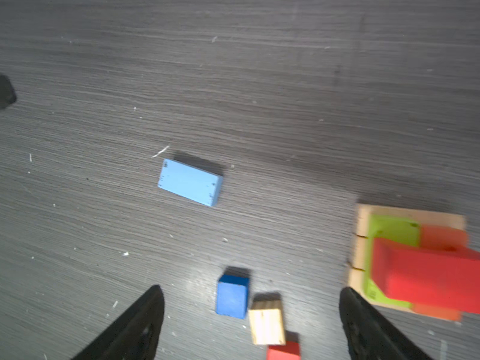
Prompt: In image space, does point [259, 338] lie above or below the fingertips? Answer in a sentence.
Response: Point [259, 338] appears below the fingertips in the frame.

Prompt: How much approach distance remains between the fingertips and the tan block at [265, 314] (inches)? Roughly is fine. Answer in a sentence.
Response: The axial distance from the jaws to the tan block at [265, 314] is 2in.

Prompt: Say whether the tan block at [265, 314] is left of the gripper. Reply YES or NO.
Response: NO

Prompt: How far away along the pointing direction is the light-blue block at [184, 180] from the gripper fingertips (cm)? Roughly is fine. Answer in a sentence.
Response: The gripper's remaining advance to be level with the light-blue block at [184, 180] is 12cm.

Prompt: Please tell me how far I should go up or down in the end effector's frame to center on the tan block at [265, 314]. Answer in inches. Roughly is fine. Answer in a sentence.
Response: The up/down move of the end effector in its own frame that lines it up with the tan block at [265, 314] is 4in down.

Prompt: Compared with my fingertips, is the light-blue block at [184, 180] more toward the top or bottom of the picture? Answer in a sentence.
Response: The light-blue block at [184, 180] is nearer the top of the picture than the fingertips.

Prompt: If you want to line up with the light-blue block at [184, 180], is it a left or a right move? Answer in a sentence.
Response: The lateral correction needed for the light-blue block at [184, 180] is to the left.

